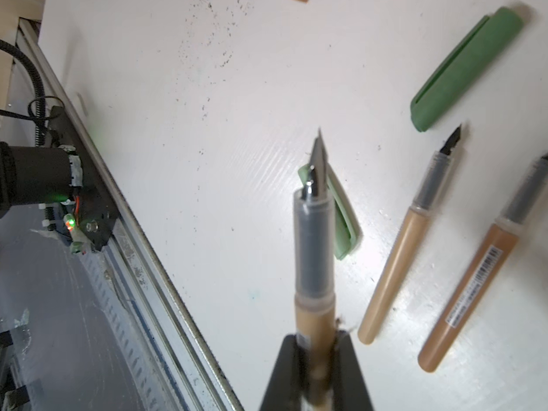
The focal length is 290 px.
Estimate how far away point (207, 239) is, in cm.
25.5
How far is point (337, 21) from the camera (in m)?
0.179
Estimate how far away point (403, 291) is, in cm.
16.5
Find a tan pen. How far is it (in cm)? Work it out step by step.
Location: (416, 222)
Endpoints: (366, 344), (454, 131)
Apparent size = √((454 − 366)² + (344 − 131)²) = 230 px
Real size ≈ 12.0 cm
Depth = focal length × real size ÷ apparent size = 290 × 12.0 ÷ 230 = 15.1 cm
